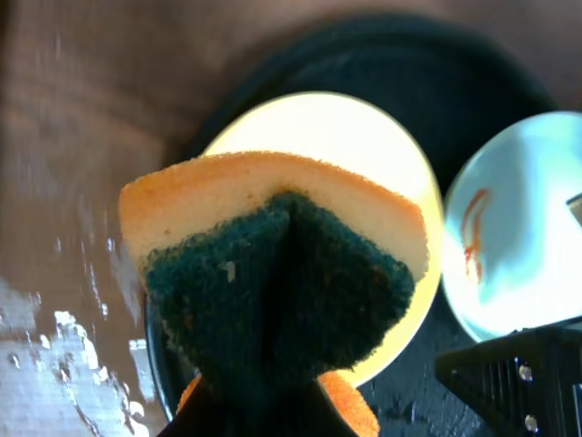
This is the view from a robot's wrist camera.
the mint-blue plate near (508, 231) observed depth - 13 in
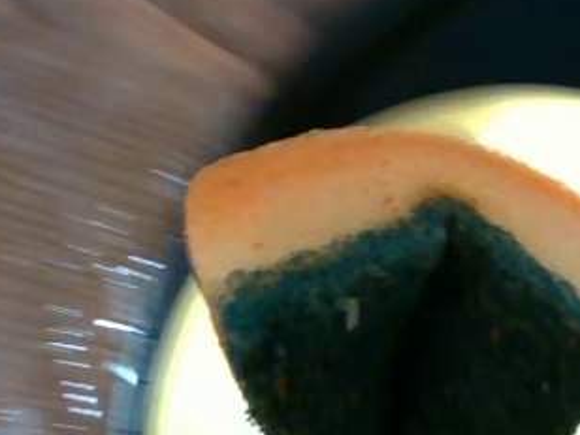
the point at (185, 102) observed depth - 7 in
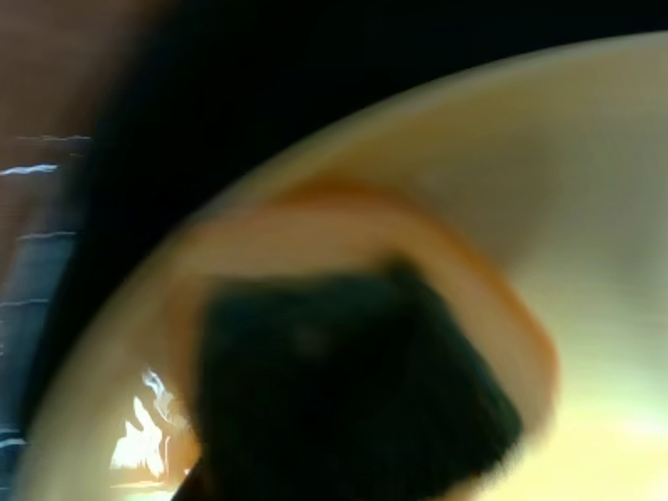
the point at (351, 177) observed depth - 3 in
